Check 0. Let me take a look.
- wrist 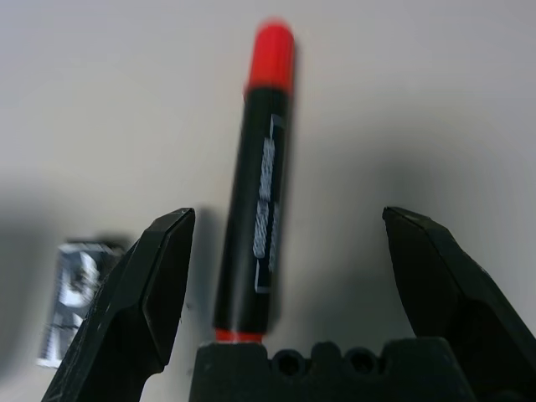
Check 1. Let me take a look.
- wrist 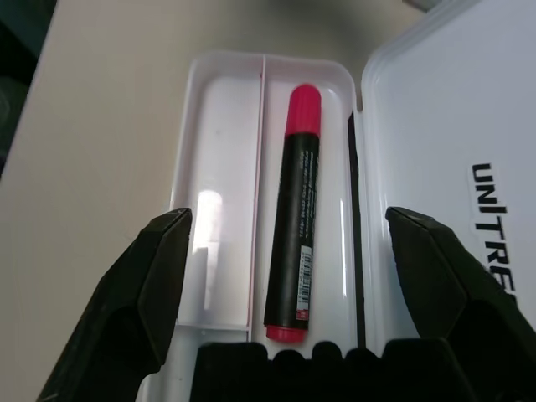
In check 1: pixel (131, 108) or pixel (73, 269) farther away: pixel (131, 108)
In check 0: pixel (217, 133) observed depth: 13.7 cm
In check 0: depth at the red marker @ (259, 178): 11.3 cm
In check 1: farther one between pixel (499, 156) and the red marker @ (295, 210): the red marker @ (295, 210)
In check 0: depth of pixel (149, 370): 8.2 cm
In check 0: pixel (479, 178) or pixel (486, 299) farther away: pixel (479, 178)
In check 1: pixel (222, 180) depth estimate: 16.3 cm
